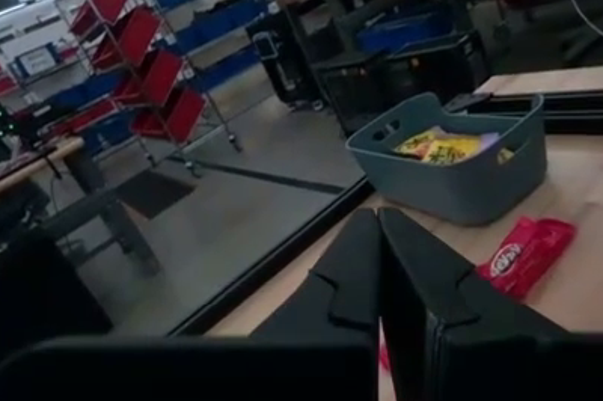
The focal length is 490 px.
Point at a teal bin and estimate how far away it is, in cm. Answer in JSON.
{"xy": [466, 192], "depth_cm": 44.2}
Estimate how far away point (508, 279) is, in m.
0.361
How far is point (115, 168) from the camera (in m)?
4.926
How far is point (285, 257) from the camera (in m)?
0.547
